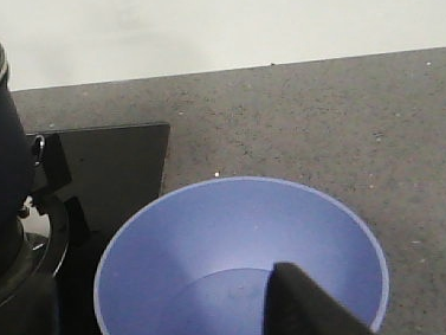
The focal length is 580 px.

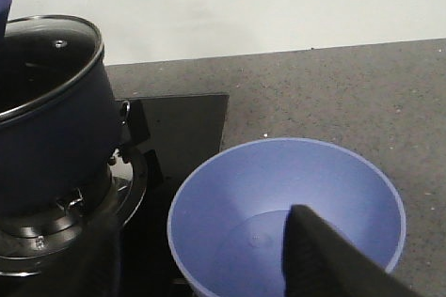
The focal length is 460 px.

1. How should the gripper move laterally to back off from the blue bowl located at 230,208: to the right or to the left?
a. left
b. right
a
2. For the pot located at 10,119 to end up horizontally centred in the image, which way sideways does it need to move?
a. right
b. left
a
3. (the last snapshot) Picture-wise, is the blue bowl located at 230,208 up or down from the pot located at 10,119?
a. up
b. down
b
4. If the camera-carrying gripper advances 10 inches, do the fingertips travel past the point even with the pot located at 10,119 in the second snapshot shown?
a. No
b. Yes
b
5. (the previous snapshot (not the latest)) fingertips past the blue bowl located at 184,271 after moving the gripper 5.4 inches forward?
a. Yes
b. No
b
